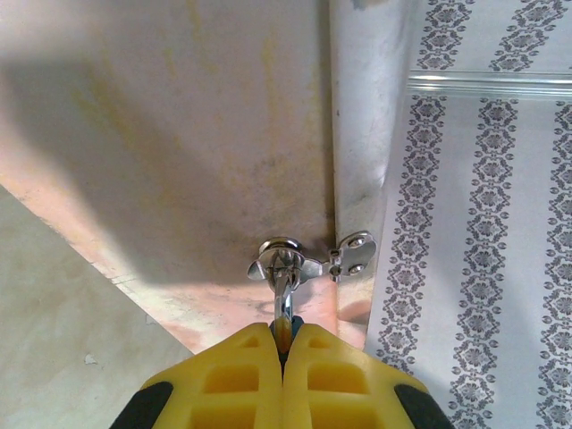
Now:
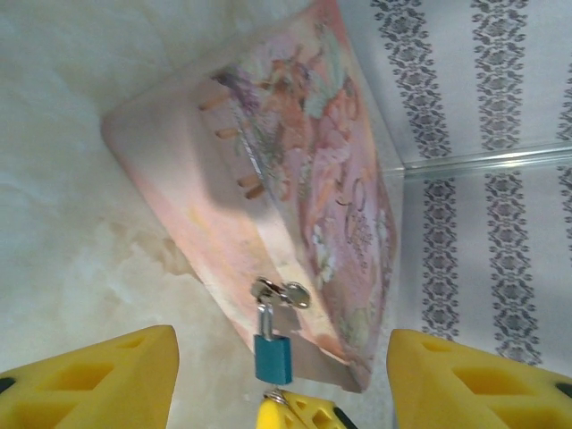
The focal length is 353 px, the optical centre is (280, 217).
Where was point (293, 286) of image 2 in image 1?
moved
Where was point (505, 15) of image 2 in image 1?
out of view
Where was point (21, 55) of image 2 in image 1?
out of view
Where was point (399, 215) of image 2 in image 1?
hidden
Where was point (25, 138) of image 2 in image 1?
out of view
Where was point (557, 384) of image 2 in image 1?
on the gripper
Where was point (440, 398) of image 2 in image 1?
on the gripper
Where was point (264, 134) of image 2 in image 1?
out of view
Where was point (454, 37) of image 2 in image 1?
out of view
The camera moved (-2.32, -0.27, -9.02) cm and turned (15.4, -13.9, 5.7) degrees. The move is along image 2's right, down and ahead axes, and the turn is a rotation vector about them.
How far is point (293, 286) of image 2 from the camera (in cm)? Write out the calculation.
Same point in image 1: it moved, so can't triangulate
Depth by eye ~ 19.5 cm
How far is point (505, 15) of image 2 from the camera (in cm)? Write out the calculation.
Same point in image 1: out of view, so can't triangulate
Depth by eye ~ 52.2 cm
